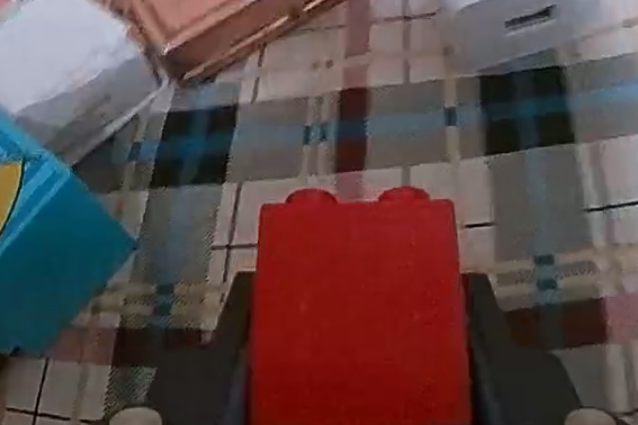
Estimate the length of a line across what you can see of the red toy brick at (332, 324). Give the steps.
True span ≈ 3.2 cm
Edges: (249, 326), (465, 321)
Span in the image = √((465 − 249)² + (326 − 321)²) = 216 px
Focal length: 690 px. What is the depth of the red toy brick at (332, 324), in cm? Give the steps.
Depth = focal length × true span ÷ span in the image = 690 × 3.2 ÷ 216 = 10.2 cm
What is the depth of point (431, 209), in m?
0.107
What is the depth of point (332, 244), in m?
0.104
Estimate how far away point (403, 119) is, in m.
0.162
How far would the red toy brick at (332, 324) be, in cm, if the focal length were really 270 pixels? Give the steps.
Depth = focal length × true span ÷ span in the image = 270 × 3.2 ÷ 216 = 4.0 cm
